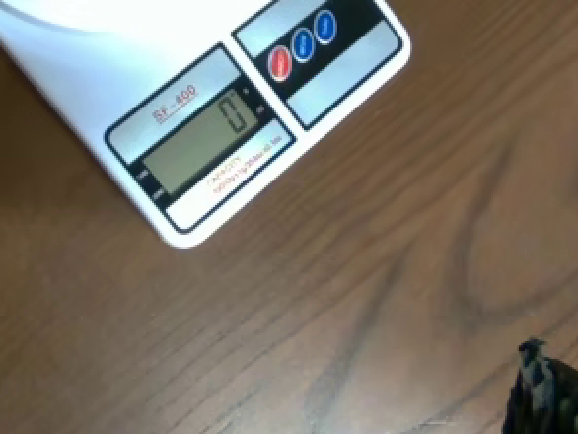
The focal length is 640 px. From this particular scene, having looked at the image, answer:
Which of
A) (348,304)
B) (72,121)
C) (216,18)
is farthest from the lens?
(348,304)

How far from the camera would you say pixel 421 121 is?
0.32 metres

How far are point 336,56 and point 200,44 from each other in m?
0.06

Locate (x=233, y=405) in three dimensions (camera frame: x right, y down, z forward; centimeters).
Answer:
(-2.5, 8.1, 28.3)

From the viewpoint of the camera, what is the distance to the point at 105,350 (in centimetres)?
27.0

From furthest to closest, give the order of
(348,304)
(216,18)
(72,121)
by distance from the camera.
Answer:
(348,304) > (216,18) > (72,121)

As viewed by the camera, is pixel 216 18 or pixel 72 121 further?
pixel 216 18

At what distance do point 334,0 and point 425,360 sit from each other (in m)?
0.17

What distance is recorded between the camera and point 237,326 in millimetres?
287

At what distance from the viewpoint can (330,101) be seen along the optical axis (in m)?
0.29

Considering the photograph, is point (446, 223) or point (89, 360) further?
point (446, 223)

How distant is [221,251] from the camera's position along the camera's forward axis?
0.29m

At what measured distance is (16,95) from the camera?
269 millimetres

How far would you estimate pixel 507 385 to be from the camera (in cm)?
32.1

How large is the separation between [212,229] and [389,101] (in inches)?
4.44

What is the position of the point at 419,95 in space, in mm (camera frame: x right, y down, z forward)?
(64, -61, 325)

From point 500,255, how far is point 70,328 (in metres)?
0.21

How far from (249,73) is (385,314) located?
0.13 meters

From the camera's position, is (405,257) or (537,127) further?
(537,127)

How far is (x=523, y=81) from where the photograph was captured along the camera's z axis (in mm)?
343

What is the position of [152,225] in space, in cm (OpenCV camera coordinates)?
(-5.7, 0.4, 26.5)

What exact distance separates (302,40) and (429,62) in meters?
0.07

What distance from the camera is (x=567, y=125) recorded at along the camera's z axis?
34.7cm
